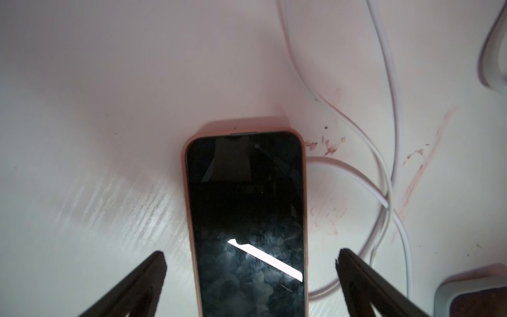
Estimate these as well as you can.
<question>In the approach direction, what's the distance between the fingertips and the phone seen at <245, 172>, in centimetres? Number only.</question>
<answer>3.0</answer>
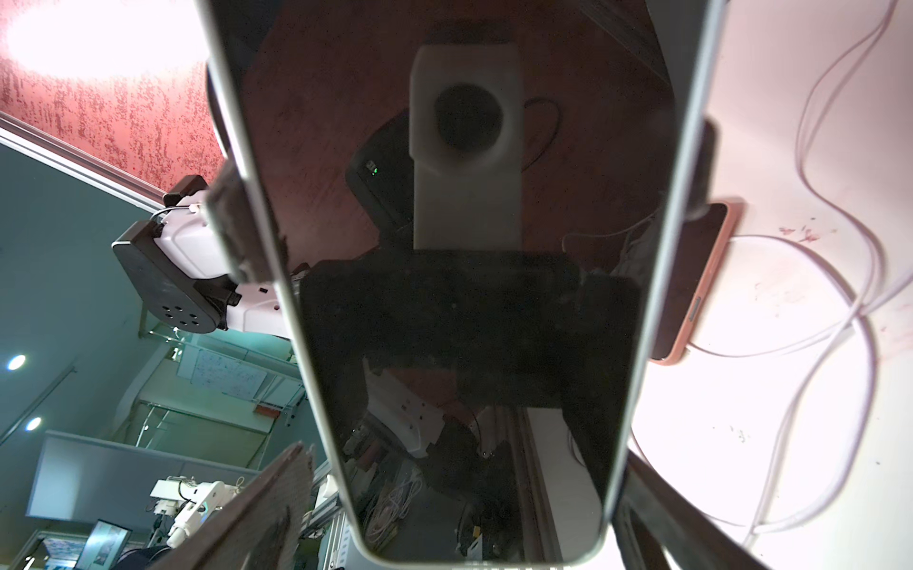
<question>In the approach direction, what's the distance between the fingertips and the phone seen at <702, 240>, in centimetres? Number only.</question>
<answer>21.1</answer>
